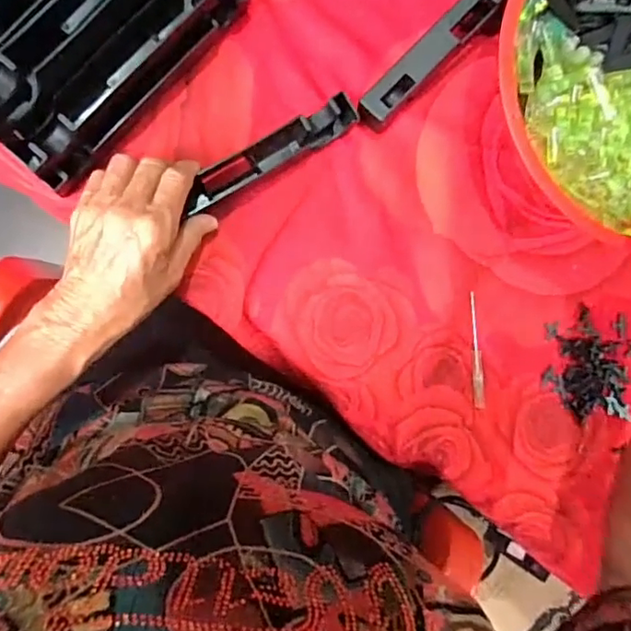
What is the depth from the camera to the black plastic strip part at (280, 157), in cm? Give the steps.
Edge pixels: (185, 203), (354, 107)
Actual size across the view ~ 13.9 cm
Size in the image = sqrt((354 - 185)**2 + (203 - 107)**2) = 194 px
Focal length ~ 560 px
Depth = focal length * actual size / size in the image = 560 * 13.9 / 194 = 40.1 cm
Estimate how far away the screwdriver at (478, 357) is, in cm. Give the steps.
Edge pixels: (471, 292), (480, 409)
Actual size across the view ~ 9.2 cm
Size in the image = sqrt((480 - 471)**2 + (409 - 292)**2) = 117 px
Depth = focal length * actual size / size in the image = 560 * 9.2 / 117 = 44.0 cm
